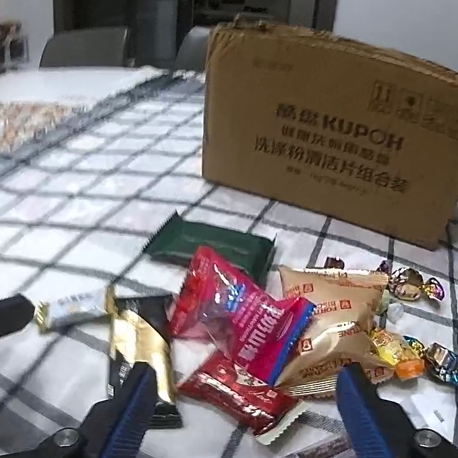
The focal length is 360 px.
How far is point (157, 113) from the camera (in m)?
0.496
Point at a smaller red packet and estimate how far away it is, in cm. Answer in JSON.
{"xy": [242, 391], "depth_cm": 16.8}
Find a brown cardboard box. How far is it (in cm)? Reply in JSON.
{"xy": [339, 118], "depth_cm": 25.0}
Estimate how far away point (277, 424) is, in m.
0.162
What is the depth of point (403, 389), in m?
0.192
